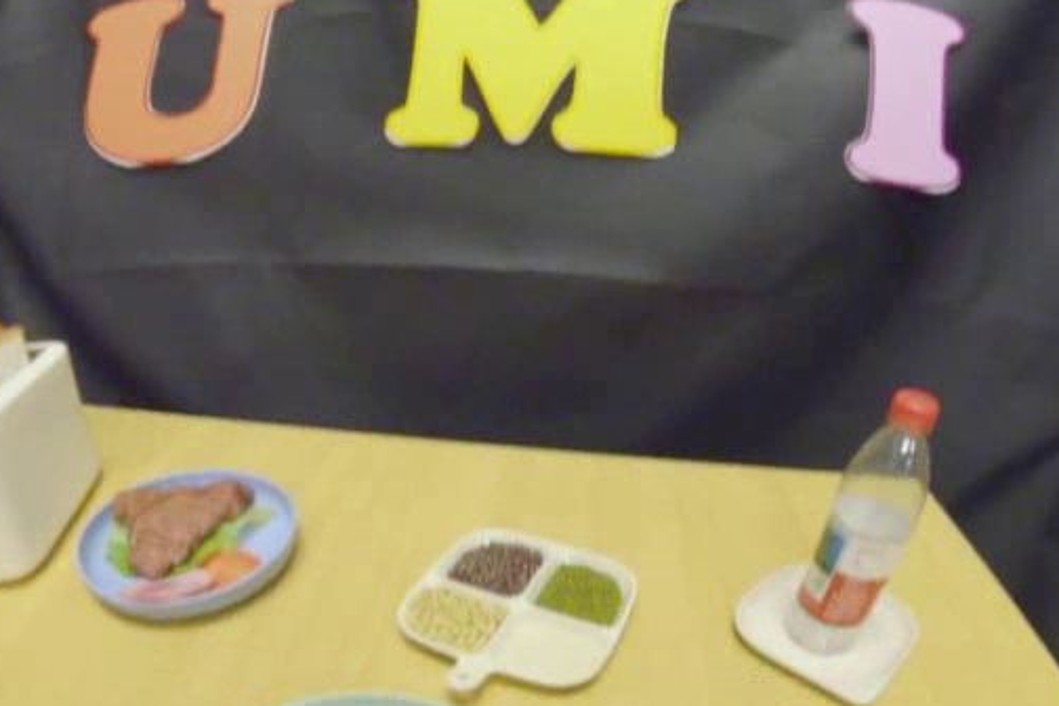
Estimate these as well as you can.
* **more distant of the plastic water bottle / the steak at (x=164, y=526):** the steak
